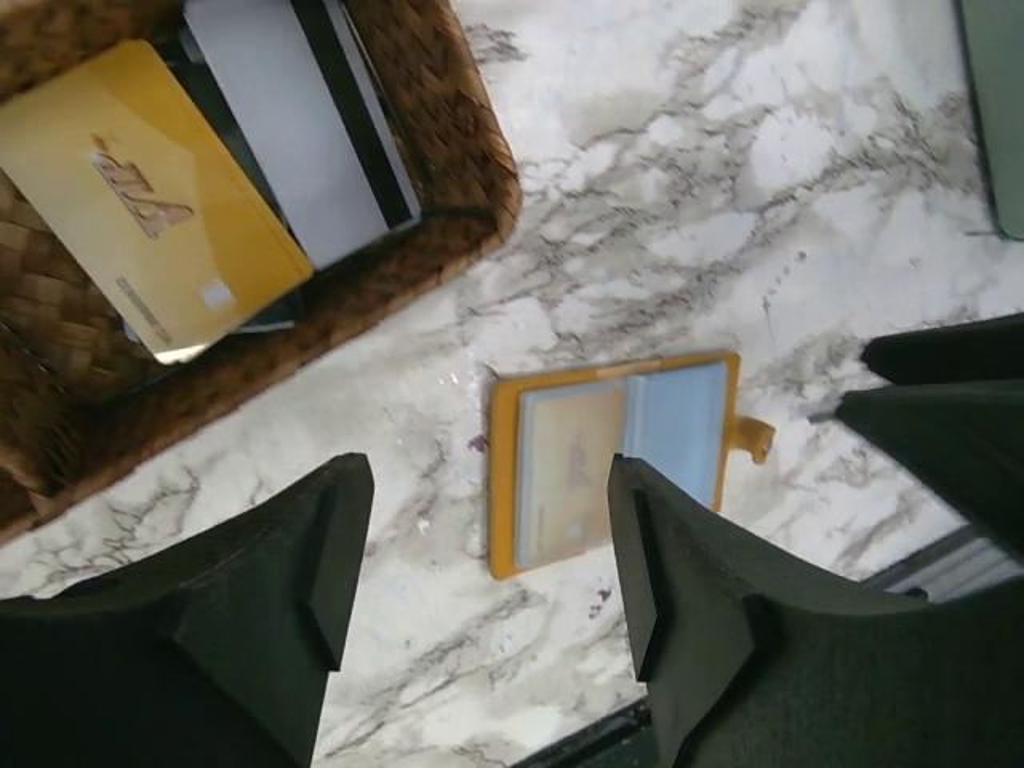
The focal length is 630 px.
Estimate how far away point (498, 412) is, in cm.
29.0
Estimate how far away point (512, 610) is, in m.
0.337
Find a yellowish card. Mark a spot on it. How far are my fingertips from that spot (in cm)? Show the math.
Where the fingertips would meet: pixel (488, 471), depth ~ 14.9 cm
Yellowish card: pixel (108, 148), depth ~ 19.1 cm
Forward = object depth - fingertip depth = 19.1 - 14.9 = 4.2 cm
Right of the fingertips ~ -11.9 cm
Down from the fingertips ~ -9.4 cm
Distance = sqrt(forward**2 + right**2 + down**2) = sqrt(4.2**2 + (-11.9)**2 + (-9.4)**2) = 15.7 cm
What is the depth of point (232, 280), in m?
0.211
